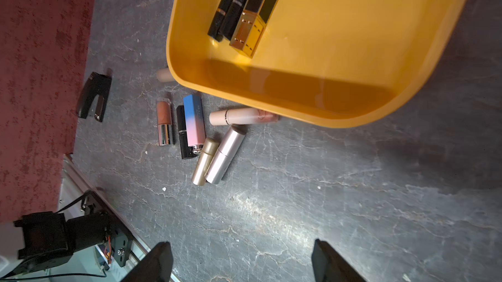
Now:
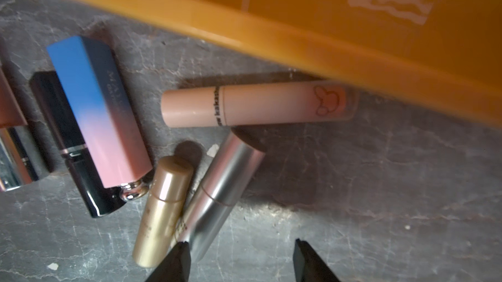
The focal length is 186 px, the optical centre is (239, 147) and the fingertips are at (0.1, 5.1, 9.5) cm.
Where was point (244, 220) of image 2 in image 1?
[238, 173]
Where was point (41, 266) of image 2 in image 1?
[160, 188]
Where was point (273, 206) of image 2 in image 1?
[250, 167]
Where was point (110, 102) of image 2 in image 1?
[196, 115]
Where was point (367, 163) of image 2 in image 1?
[293, 147]
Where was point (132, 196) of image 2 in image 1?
[196, 151]
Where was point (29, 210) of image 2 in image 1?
[163, 160]
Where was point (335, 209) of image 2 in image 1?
[279, 171]
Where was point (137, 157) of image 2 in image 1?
[200, 136]
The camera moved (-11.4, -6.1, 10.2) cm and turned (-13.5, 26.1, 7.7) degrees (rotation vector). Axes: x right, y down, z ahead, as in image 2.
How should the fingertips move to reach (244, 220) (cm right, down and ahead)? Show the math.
In image 1: (238, 173)
Lens distortion: small
Without the rotation = (238, 173) rotated by (13.5, -26.1, -7.7) degrees = (148, 135)
Parallax in x = 148 − 244 = -96 px
Pixels from centre = 148 − 239 = -91 px
Depth = (focal length × move right − pixels from centre × move ahead) / parallax = (186 × (-11.4) − (-91) × 10.2) / (-96) = (-2120.4 − (-928.2)) / (-96) = -1192.2 / (-96) = 12.4 cm
Right of the camera ≈ 0.3 cm
Down from the camera ≈ 4.5 cm
From the fingertips = (right, down, depth) − fingertips = (0.3, 4.5, 12.4) − (0.1, 5.1, 9.5) = (0.2, -0.6, 2.9) cm
If I closed now, would that point be between the fingertips? no
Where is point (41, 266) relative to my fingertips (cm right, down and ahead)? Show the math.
In image 1: (160, 188)
Lens distortion: small
Without the rotation = (160, 188) rotated by (13.5, -26.1, -7.7) degrees = (38, 170)
Parallax in y = 170 − 266 = -96 px
Pixels from centre = 170 − 147 = 23 px
Depth = (focal length × move down − pixels from centre × move ahead) / parallax = (186 × (-6.1) − 23 × 10.2) / (-96) = (-1134.6 − 234.6) / (-96) = -1369.2 / (-96) = 14.3 cm
Right of the camera ≈ -15.3 cm
Down from the camera ≈ 8.6 cm
From the fingertips = (right, down, depth) − fingertips = (-15.3, 8.6, 14.3) − (0.1, 5.1, 9.5) = (-15.4, 3.5, 4.8) cm
If I closed now, would that point be between the fingertips? no
